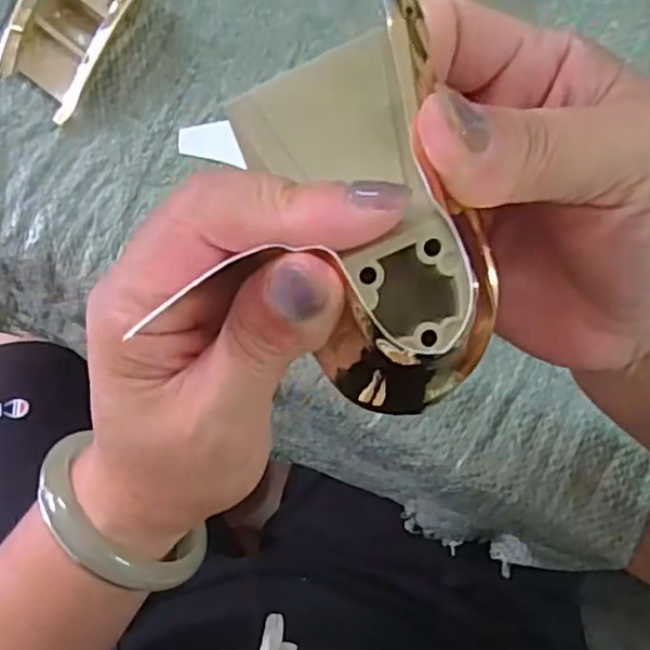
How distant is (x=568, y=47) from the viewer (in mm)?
189

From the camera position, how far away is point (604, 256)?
7.30 inches

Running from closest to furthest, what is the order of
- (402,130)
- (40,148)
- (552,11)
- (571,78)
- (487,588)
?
(402,130), (571,78), (40,148), (552,11), (487,588)

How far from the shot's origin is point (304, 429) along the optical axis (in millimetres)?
372

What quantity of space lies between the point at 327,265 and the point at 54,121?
0.23m

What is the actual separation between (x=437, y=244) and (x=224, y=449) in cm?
7.3

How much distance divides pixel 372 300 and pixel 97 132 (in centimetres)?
22.8

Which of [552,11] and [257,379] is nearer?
[257,379]

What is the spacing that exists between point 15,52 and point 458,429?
0.892ft

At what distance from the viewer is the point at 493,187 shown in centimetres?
16.7

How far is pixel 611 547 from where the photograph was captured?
0.31 m

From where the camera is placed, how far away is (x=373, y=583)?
38.2 centimetres

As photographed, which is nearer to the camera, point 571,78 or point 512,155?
point 512,155

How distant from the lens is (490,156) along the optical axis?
0.533ft

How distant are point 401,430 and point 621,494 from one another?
104 millimetres

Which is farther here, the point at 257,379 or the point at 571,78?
the point at 571,78

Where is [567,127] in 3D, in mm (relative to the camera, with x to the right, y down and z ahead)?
(54, -43, 169)

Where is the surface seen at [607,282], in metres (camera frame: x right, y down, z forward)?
(0.074, -0.009, 0.191)

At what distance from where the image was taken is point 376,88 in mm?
161

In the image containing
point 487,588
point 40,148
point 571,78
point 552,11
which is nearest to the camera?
point 571,78

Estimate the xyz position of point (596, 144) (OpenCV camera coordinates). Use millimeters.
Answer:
(61, -39, 170)

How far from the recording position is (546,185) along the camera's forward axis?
0.563 feet
